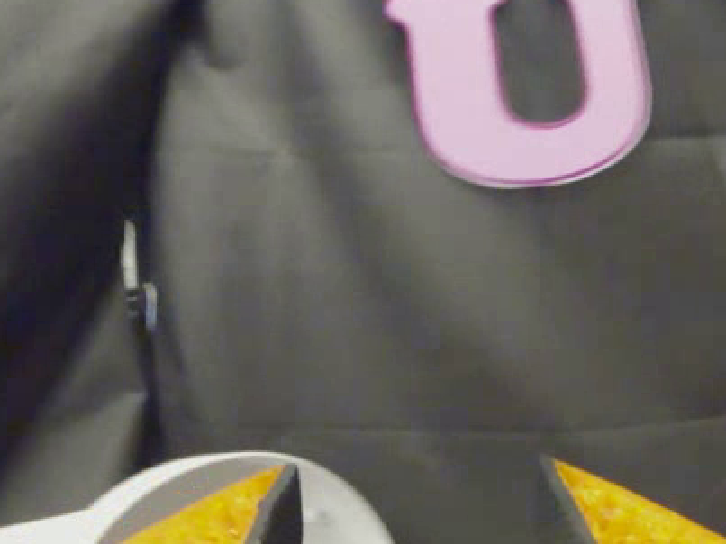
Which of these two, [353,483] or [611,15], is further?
[353,483]

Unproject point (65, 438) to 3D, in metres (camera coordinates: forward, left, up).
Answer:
(0.565, 0.328, -0.210)

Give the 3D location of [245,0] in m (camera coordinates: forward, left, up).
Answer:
(0.694, 0.164, 0.406)

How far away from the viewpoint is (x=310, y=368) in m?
0.648

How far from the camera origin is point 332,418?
64.0cm

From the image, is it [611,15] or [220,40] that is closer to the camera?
[611,15]

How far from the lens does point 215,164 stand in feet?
2.236

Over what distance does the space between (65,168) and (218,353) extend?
293mm

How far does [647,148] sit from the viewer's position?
554mm

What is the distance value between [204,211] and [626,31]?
1.750 feet

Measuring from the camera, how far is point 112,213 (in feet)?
2.141

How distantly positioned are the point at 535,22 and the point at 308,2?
289mm

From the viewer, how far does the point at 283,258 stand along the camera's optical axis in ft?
2.177

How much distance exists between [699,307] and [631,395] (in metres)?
0.130

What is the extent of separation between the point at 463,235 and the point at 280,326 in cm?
23.5

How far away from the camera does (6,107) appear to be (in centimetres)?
49.5

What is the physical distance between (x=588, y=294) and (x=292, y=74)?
45.5 cm

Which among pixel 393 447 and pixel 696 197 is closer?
pixel 696 197

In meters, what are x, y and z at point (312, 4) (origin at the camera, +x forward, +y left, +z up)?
(0.674, 0.071, 0.385)

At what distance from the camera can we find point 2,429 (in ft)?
1.650

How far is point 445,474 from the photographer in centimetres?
61.2
